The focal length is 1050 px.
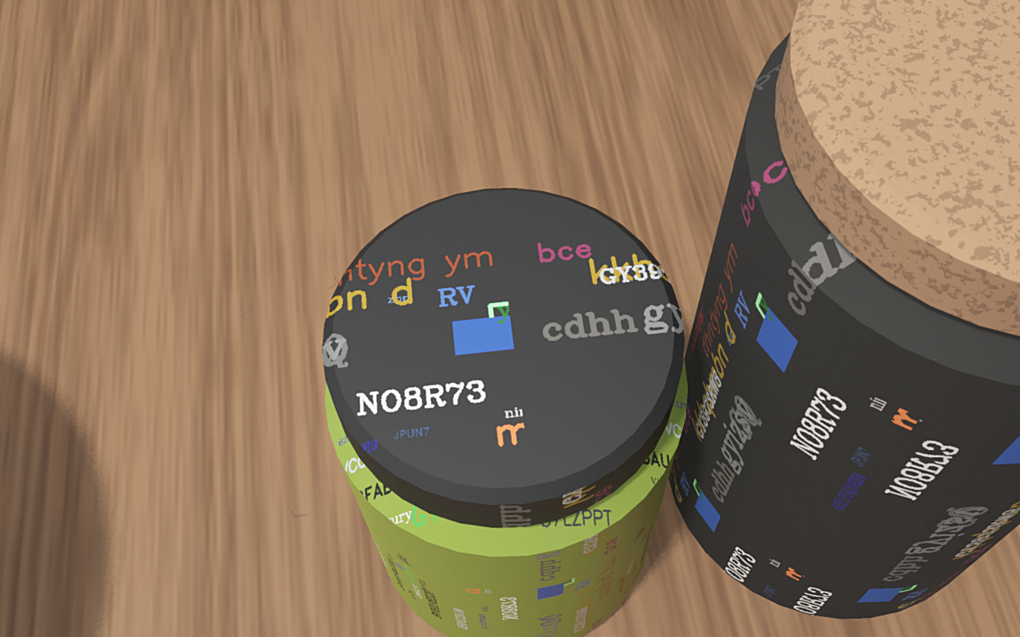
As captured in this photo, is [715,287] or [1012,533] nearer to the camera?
[715,287]

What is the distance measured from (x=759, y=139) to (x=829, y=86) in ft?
0.066

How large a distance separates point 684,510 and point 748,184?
114mm

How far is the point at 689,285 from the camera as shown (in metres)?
0.297

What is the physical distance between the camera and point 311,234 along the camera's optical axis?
309mm

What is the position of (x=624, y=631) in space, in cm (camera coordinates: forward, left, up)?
(24.9, -2.7, -7.4)

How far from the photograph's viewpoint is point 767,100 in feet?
0.534

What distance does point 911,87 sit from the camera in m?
0.141

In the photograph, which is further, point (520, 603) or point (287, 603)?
point (287, 603)

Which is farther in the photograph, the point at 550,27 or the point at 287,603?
the point at 550,27

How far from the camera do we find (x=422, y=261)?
185 mm

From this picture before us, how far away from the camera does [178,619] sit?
0.831ft

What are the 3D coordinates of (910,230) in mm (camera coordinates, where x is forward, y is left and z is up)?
(131, -50, 11)

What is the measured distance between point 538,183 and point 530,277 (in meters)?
0.138

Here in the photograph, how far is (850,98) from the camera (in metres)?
0.140

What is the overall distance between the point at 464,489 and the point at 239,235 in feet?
0.559

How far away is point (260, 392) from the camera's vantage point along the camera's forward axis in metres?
0.283
